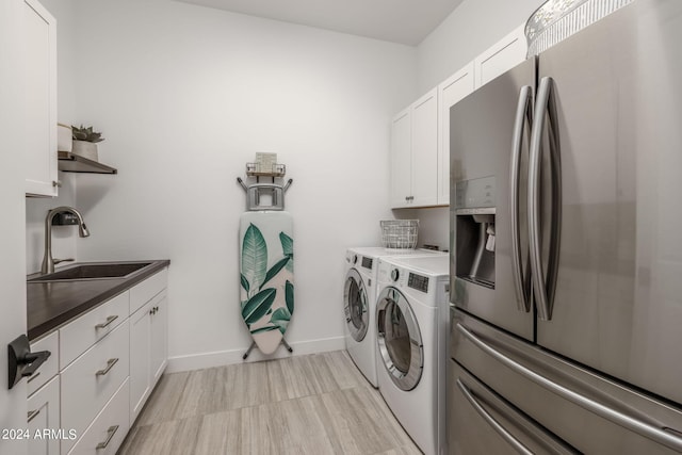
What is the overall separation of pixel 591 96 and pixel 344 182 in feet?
7.04

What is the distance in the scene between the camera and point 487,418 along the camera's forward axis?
1.06 meters

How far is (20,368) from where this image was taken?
1.96 ft

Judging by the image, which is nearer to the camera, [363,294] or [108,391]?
[108,391]

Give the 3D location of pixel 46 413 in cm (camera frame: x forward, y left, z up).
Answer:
(92, 94, -59)

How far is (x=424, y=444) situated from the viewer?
4.78 feet

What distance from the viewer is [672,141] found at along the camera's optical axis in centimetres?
59

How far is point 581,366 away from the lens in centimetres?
77

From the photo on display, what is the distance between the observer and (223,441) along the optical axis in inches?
63.2

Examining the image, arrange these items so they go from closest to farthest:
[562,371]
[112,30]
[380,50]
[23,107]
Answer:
[23,107] → [562,371] → [112,30] → [380,50]

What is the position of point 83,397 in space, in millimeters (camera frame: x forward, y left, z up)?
(1118, 997, -660)

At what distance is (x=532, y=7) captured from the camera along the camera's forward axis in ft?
5.78

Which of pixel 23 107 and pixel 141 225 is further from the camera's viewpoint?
pixel 141 225

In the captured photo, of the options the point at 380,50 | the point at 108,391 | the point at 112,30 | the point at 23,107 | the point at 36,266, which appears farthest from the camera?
the point at 380,50

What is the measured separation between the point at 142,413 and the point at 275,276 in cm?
121

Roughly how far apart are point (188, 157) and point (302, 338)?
186 cm

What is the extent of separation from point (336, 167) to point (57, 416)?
2341 mm

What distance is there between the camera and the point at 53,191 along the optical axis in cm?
145

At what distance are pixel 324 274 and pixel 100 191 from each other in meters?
1.90

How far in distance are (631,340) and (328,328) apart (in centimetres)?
233

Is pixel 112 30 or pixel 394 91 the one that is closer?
pixel 112 30

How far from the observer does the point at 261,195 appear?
8.30ft

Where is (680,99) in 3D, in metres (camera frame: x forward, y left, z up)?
(0.58, -0.68, 0.26)
